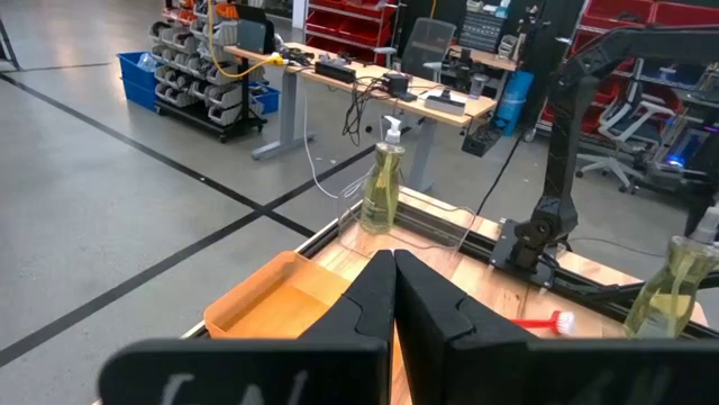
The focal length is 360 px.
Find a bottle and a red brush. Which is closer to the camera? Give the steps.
Bottle: pixel (380, 201), depth: about 74.5 cm
Red brush: pixel (560, 324), depth: about 62.0 cm
Depths: 62.0 < 74.5
Closer: red brush
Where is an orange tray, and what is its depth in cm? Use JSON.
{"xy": [283, 298], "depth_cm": 61.1}
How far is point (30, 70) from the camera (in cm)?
368.8
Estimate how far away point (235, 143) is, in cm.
302.6
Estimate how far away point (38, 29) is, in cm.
467.2
